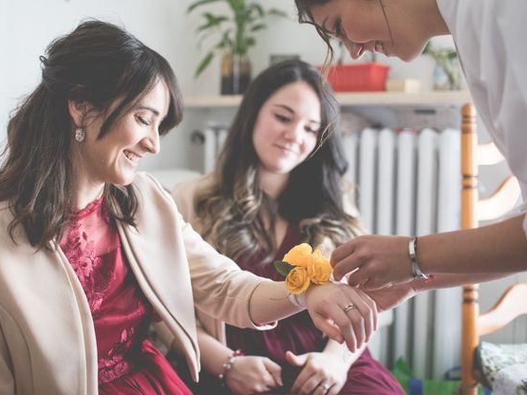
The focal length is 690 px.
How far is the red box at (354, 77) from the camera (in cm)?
281.8
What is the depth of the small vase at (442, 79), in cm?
271.5
